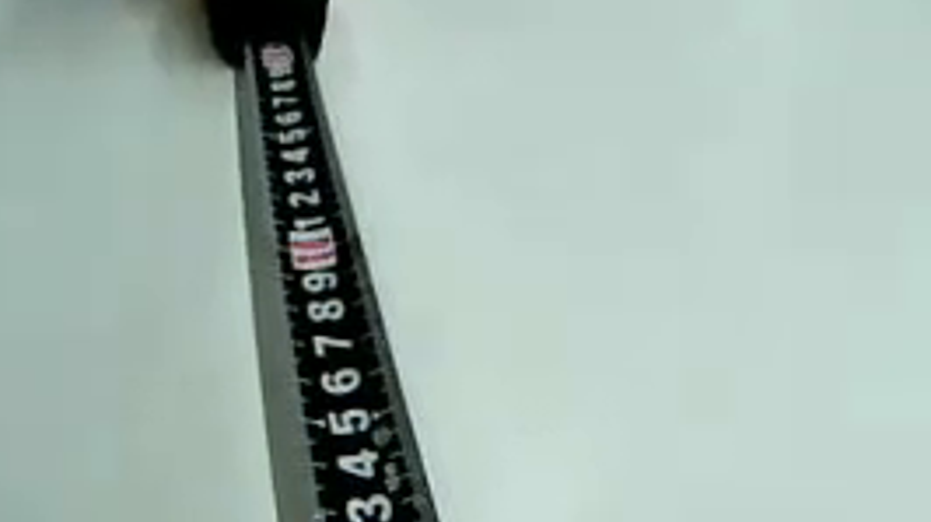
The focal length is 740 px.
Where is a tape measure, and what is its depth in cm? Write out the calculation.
Position in the image: (309, 296)
Opposite edges: (264, 387), (389, 352)
Apparent span = sqrt((389 - 264)^2 + (387 - 352)^2) = 130 px
Physical span: about 3.0 cm
Distance = focal length * physical span / apparent span = 740 * 3.0 / 130 = 17.1 cm
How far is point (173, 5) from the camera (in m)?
0.32
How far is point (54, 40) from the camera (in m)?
0.30
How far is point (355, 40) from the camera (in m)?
0.30
